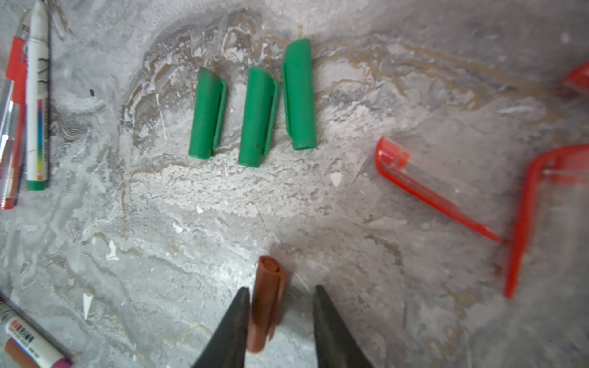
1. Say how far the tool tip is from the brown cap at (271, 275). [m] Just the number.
0.013
